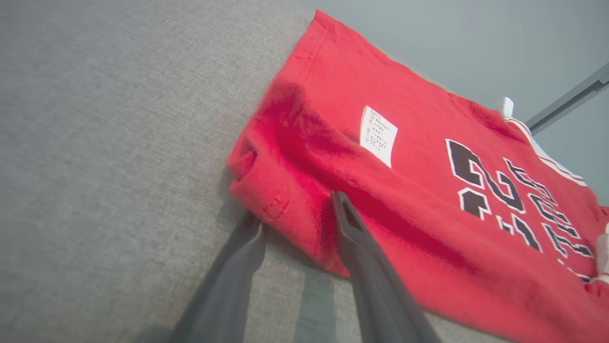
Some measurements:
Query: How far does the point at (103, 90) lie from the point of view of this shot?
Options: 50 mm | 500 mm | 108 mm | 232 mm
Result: 108 mm
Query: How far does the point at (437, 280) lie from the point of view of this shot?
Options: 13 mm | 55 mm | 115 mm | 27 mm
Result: 115 mm
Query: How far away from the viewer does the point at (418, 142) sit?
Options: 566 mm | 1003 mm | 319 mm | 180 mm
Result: 180 mm
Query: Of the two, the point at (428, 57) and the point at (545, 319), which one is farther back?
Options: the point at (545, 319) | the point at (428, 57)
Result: the point at (428, 57)
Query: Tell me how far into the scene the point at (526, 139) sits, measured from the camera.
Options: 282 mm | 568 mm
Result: 282 mm
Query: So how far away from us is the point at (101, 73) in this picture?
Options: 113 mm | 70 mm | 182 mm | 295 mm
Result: 113 mm
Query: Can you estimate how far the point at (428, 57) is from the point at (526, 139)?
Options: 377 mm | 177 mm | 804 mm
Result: 377 mm
